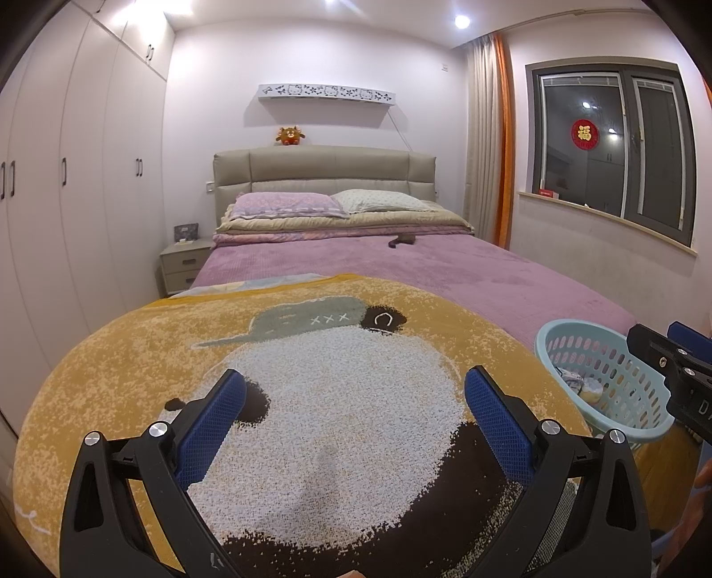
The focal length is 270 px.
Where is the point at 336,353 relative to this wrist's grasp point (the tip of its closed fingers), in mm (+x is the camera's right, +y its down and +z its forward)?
(-19, 22, 133)

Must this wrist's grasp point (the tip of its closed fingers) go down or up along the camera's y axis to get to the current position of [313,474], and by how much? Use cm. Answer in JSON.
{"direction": "down", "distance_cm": 8.1}

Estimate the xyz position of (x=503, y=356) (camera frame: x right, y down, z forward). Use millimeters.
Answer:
(153, 64, 252)

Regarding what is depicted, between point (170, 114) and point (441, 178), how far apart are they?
2629 millimetres

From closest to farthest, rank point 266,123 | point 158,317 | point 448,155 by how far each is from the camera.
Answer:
point 158,317 < point 266,123 < point 448,155

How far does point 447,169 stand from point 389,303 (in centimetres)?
262.2

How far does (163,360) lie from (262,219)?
1.396m

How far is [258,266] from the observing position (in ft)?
3.559

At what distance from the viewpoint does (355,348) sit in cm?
27.2

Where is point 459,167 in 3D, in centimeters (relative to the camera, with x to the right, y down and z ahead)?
(106.7, -132.5, 248.4)

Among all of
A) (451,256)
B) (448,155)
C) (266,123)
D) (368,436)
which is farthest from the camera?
(448,155)

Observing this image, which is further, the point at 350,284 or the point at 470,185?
the point at 470,185

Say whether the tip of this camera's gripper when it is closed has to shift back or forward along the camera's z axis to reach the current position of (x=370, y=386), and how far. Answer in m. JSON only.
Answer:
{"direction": "forward", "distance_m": 0.095}

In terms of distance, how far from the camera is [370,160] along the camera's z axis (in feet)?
6.805

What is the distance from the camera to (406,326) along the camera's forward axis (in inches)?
12.13

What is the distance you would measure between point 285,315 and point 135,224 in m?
1.798

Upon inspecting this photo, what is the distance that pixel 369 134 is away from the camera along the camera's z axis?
2143 mm

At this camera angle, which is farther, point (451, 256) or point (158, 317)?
point (451, 256)

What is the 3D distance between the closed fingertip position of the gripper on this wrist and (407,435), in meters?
0.090

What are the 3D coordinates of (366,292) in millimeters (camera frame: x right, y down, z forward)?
(14, -4, 369)

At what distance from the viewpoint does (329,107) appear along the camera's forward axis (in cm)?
194.2

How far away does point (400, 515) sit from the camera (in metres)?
0.121

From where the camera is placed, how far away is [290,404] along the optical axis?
0.202 metres

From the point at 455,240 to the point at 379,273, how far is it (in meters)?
0.876

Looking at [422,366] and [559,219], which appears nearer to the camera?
[422,366]

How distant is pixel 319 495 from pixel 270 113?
96.17 inches

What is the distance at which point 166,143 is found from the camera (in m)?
1.623
